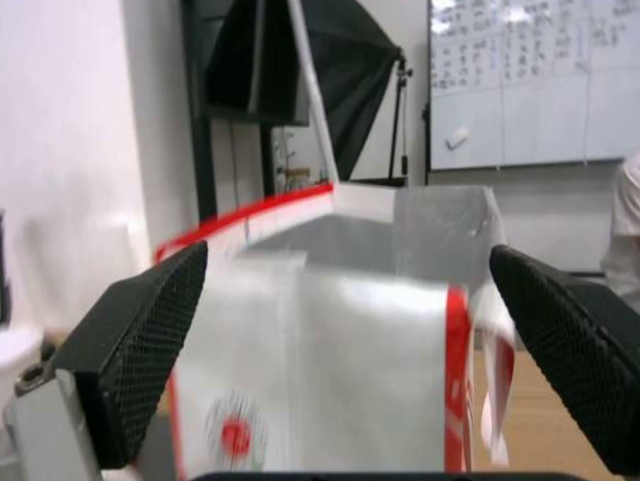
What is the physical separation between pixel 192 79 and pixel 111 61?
0.17 metres

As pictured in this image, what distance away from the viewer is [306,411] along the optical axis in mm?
205

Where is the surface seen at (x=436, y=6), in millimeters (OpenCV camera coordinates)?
(740, -1116, 2159)

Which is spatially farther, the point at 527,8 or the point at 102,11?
the point at 527,8

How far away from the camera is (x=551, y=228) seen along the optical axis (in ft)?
8.39

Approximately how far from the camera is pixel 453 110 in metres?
2.25

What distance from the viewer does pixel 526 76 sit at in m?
2.14

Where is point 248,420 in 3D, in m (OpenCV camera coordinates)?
(-0.045, 0.085, 0.215)

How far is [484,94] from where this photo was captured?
2.19m

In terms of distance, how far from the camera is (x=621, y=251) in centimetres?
148.7

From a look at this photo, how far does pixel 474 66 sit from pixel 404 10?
1.861 ft

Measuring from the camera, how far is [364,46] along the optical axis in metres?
1.19

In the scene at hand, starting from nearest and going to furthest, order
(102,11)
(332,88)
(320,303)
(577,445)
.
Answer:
(320,303), (577,445), (102,11), (332,88)

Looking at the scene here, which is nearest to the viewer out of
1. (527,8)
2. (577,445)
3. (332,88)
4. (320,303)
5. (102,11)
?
(320,303)

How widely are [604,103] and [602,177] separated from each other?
1.777 feet

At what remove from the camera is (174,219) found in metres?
0.89

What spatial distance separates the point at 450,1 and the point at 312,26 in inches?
58.05

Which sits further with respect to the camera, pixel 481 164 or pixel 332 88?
pixel 481 164

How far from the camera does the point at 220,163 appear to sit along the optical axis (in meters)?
1.09

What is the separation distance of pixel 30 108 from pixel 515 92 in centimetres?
240.5

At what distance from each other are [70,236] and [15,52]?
340mm

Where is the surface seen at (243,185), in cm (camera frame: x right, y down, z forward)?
(-27.6, -14.7, 123.3)

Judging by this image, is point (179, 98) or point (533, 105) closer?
point (179, 98)
